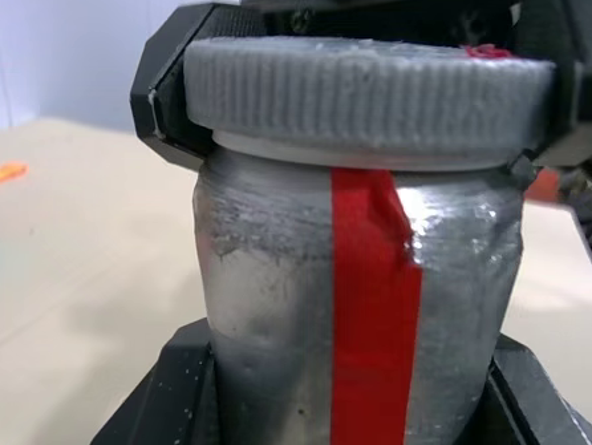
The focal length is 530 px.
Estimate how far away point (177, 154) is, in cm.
7.5
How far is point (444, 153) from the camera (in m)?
0.06
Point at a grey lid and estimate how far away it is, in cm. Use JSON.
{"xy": [345, 96], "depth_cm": 5.5}
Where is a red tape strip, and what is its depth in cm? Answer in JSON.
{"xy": [376, 282], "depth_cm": 5.9}
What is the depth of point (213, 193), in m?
0.07
